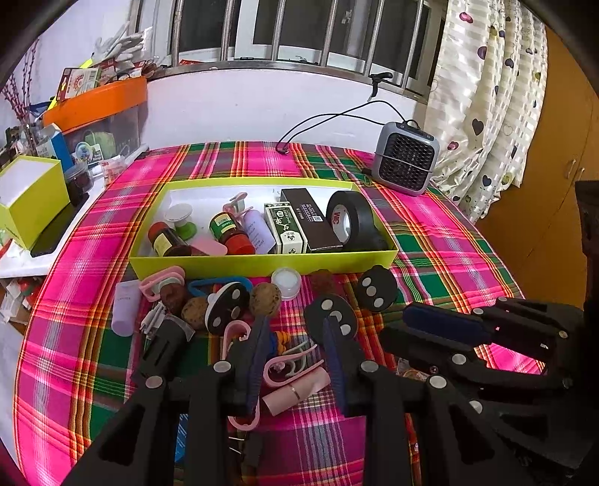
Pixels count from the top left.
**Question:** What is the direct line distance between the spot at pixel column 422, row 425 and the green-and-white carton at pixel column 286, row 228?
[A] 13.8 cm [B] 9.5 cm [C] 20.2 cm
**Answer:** C

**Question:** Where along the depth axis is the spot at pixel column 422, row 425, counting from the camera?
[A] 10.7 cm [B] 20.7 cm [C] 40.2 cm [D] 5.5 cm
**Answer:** D

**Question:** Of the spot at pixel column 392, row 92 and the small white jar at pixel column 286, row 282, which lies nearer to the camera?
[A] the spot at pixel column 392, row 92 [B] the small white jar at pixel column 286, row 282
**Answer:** B

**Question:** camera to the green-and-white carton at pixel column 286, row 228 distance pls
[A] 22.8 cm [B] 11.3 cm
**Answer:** A

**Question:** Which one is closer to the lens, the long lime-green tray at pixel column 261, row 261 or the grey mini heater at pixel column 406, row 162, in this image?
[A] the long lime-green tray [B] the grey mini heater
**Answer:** A

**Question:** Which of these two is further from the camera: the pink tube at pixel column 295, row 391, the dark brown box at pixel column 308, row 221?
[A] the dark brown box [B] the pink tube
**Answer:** A

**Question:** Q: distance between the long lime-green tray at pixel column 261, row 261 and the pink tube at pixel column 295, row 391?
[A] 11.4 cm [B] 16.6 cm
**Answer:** A

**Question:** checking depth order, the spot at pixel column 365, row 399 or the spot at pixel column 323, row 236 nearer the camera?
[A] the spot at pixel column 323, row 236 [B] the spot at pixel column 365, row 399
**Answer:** B

